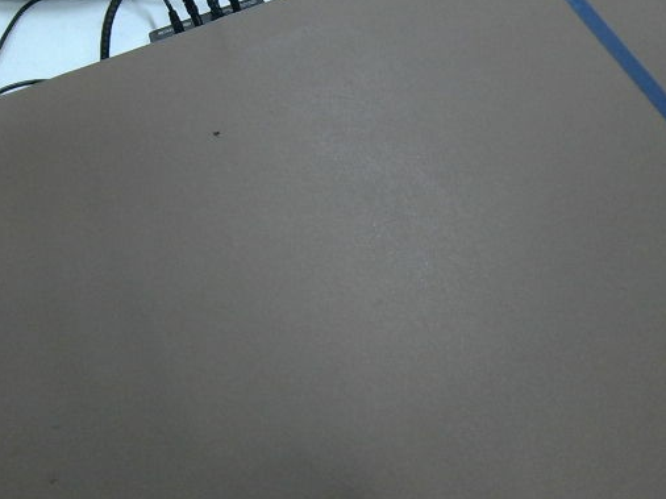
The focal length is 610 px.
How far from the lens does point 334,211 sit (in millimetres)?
294

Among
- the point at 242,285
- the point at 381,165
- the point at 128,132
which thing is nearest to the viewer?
the point at 242,285

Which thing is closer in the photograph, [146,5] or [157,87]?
[157,87]

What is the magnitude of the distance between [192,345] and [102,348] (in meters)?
0.04

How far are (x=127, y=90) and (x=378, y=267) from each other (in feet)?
0.58

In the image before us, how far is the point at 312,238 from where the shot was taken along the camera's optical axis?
0.945ft

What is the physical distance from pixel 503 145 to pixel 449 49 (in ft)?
0.23

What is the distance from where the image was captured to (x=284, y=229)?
0.29 m

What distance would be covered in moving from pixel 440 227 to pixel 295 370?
9.4 cm

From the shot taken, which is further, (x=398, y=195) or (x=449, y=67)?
(x=449, y=67)

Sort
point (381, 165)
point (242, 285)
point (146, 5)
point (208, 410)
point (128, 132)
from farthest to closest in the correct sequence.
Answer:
point (146, 5) > point (128, 132) > point (381, 165) > point (242, 285) > point (208, 410)

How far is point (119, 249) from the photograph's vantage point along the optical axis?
29.5 centimetres

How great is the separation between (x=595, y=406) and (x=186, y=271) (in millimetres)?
187

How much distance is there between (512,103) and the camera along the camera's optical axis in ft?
1.03

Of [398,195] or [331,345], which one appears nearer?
[331,345]

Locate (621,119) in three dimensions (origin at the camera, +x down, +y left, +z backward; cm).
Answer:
(-6.6, -14.6, -30.3)

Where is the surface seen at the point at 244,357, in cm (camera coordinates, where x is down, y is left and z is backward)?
(4.7, 3.8, -26.5)

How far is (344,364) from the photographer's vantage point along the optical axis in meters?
0.26

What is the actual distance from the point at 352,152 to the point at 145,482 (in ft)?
0.58

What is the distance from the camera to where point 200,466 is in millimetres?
246

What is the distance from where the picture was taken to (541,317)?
0.26 meters

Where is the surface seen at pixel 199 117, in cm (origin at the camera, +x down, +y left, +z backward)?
(-7.0, 7.1, -32.7)

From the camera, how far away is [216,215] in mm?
299
